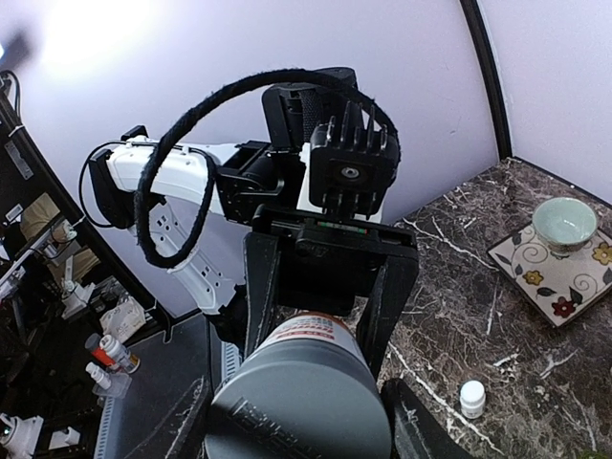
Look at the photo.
Question: The spot at (x=125, y=32) is how far from the camera, in centimeters? Format: JSON
Answer: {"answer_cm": 49.0}

Question: The spot at (x=164, y=236) — depth, in centimeters? Format: JSON
Answer: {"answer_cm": 44.7}

Question: Give me the depth of the spot at (x=235, y=423). (in centimeters) Format: JSON
Answer: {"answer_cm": 7.7}

Question: Report the depth value at the spot at (x=505, y=353). (in centimeters) Format: JSON
Answer: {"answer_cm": 38.0}

Question: Can you tell how far the spot at (x=514, y=263) is from the camera, in centimeters? Format: JSON
Answer: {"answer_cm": 47.1}

Question: Tell me how far into the scene the spot at (x=402, y=166) sits, measured from the camera. (in centimeters) Format: JSON
Answer: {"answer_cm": 73.4}

Question: From the camera, how far is the spot at (x=550, y=374), in centimeters? Format: JSON
Answer: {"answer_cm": 31.8}

Question: Roughly how far is the spot at (x=125, y=32) from the spot at (x=402, y=166) in the actual scene, in centimeters? Format: JSON
Answer: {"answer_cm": 66.5}

